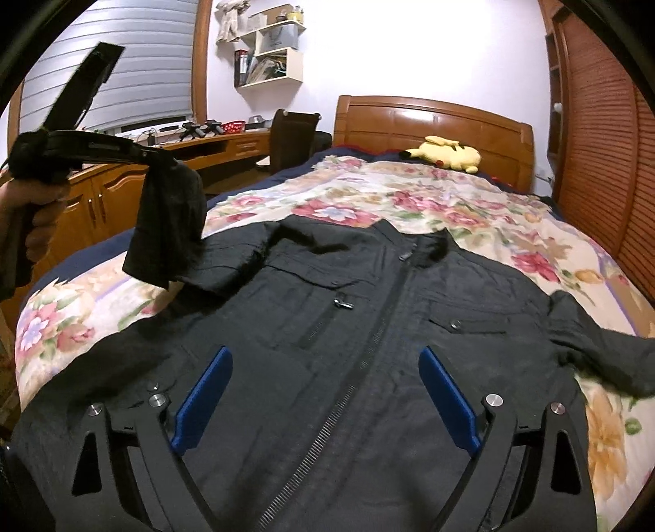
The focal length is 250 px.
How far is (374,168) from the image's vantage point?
1.203 m

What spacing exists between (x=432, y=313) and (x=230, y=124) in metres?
1.733

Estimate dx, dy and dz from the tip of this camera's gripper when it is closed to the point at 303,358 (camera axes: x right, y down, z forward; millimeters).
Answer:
(-21, 33, 99)

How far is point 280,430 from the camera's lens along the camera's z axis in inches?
6.36

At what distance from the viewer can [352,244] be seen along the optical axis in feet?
1.430

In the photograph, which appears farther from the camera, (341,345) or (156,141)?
(156,141)

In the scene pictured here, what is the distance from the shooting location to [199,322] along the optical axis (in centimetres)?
26.5

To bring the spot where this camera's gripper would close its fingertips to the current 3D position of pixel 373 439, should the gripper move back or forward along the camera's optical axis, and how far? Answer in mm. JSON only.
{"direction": "forward", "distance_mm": 29}

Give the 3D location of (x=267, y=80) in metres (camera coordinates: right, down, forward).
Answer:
(-0.427, -1.480, 1.430)

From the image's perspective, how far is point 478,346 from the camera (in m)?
0.239

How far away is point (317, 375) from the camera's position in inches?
8.36

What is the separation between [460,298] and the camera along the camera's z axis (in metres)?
0.315

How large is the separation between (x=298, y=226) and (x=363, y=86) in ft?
5.191

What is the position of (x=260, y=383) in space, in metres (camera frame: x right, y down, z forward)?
(-0.054, 0.085, 0.200)

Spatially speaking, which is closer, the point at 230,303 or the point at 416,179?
the point at 230,303

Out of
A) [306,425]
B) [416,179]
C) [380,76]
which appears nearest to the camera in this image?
[306,425]

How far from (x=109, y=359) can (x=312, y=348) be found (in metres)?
0.213

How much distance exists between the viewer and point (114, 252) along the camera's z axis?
44.8 centimetres

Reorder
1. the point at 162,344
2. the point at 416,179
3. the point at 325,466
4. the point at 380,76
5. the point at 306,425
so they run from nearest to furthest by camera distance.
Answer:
the point at 325,466, the point at 306,425, the point at 162,344, the point at 416,179, the point at 380,76

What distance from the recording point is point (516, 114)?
1.020 m

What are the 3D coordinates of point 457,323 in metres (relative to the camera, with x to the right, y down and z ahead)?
(0.155, 0.049, 0.273)

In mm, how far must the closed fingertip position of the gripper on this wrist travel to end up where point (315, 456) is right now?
82

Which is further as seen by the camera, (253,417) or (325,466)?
(253,417)

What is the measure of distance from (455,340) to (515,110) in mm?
1737

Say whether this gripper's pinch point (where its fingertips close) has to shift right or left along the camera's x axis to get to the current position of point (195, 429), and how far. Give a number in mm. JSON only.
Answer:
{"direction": "left", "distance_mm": 44}

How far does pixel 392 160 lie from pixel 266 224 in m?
1.127

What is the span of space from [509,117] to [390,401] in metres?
1.810
